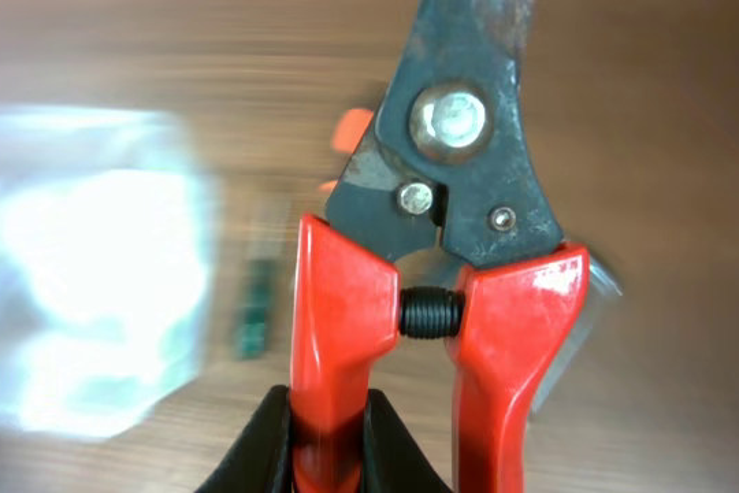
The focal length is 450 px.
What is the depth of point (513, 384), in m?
0.078
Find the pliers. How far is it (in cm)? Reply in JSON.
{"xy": [437, 180], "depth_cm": 7.5}
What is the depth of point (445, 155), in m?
0.073
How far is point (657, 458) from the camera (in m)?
0.293
